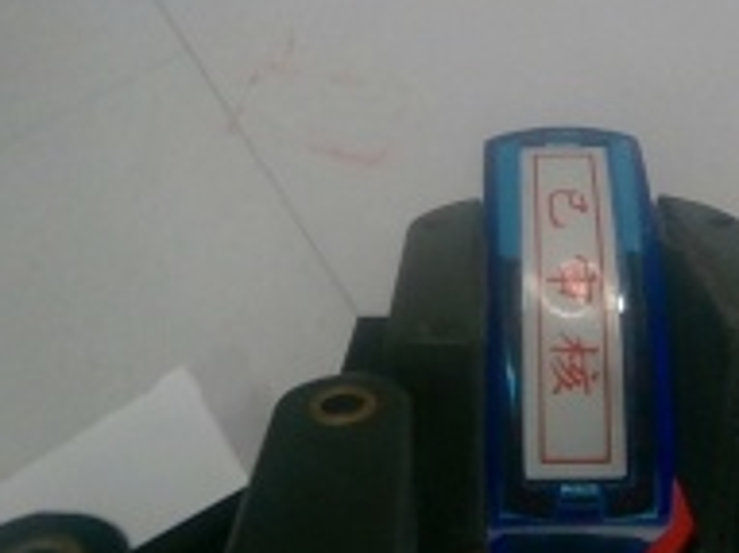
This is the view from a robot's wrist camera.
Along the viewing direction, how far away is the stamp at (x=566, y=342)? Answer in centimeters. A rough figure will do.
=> around 9cm
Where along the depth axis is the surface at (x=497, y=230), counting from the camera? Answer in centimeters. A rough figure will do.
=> around 9cm
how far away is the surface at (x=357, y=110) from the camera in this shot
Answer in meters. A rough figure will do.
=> around 0.22m
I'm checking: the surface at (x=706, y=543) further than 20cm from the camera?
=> no
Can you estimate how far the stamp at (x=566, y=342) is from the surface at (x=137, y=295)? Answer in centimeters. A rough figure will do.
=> around 14cm
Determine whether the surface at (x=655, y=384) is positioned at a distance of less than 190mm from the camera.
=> yes
